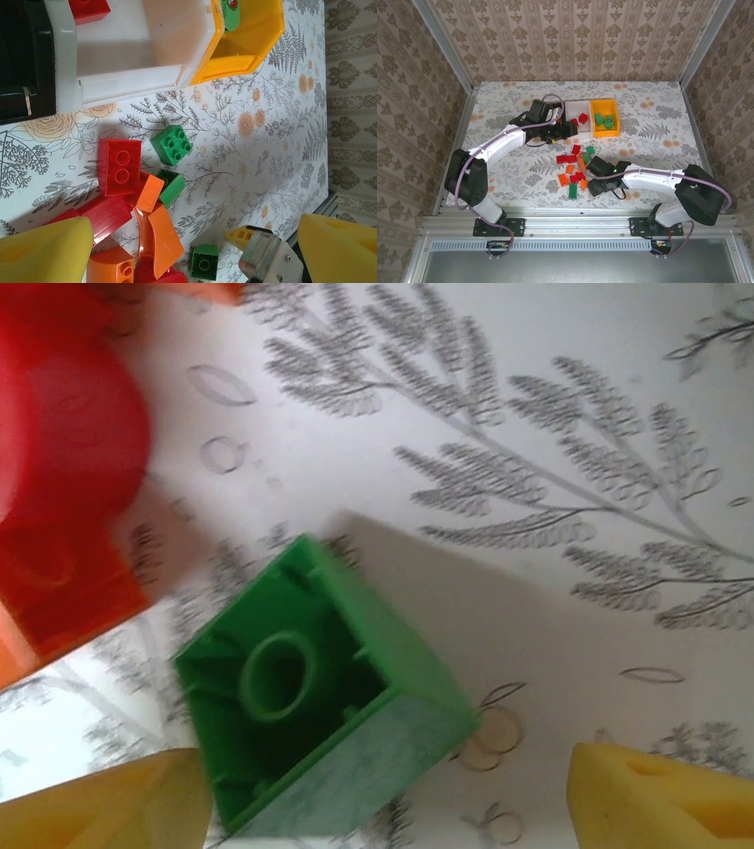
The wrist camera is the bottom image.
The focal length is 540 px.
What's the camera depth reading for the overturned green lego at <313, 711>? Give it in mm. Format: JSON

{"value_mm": 77}

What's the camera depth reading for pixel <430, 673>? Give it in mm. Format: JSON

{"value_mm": 82}

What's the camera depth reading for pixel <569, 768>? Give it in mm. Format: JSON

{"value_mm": 93}

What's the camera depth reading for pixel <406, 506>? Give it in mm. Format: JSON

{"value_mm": 92}

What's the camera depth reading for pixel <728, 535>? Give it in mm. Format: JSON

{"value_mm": 91}

